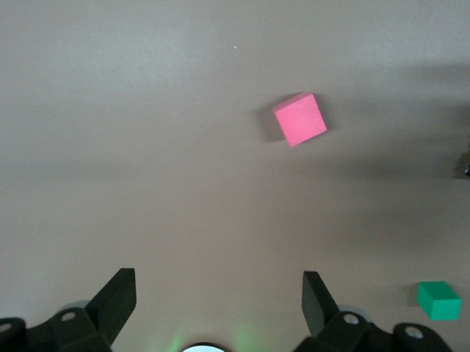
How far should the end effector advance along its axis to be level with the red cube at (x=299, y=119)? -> Something like 26.9 centimeters.
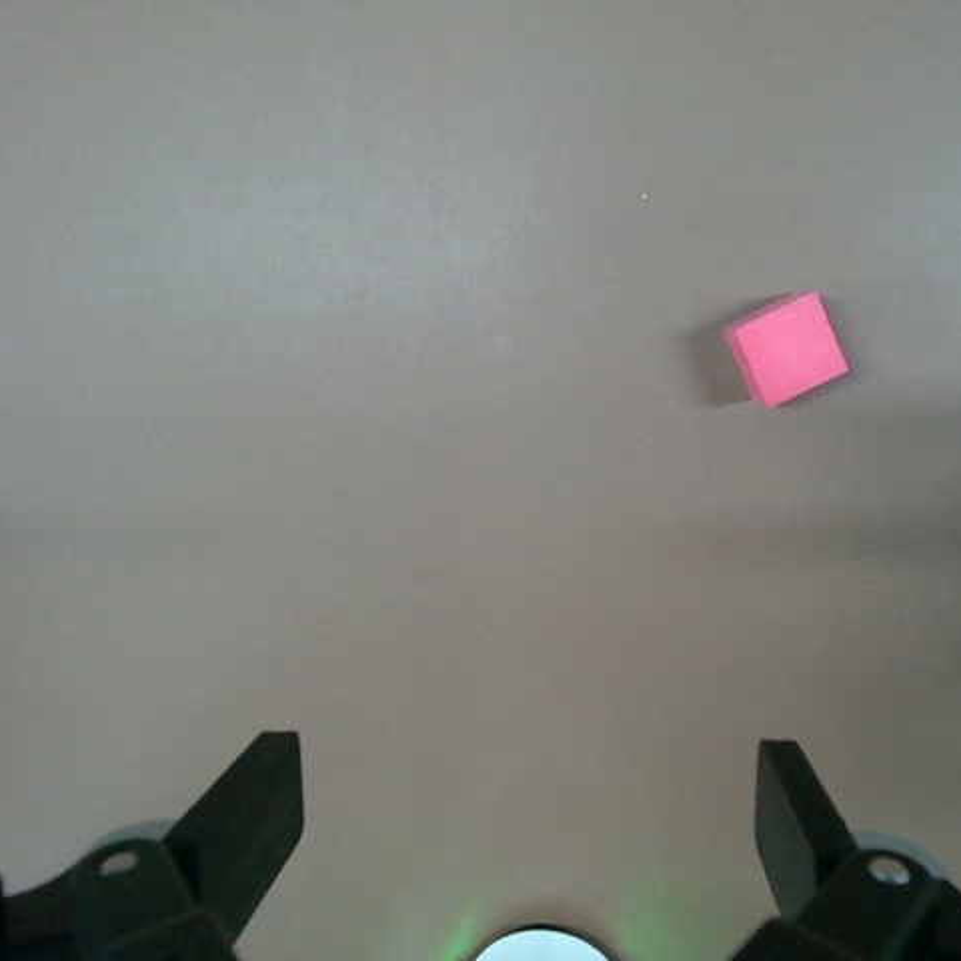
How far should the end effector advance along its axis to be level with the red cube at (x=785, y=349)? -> Something like 37.4 centimeters.
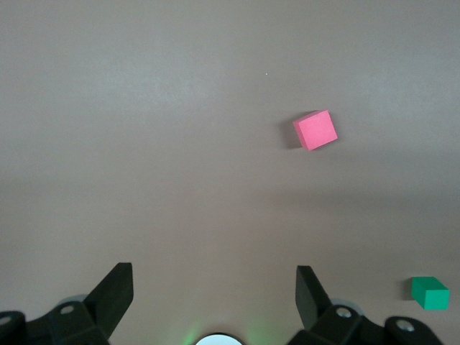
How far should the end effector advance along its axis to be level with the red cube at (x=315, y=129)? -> Something like 37.8 centimeters.
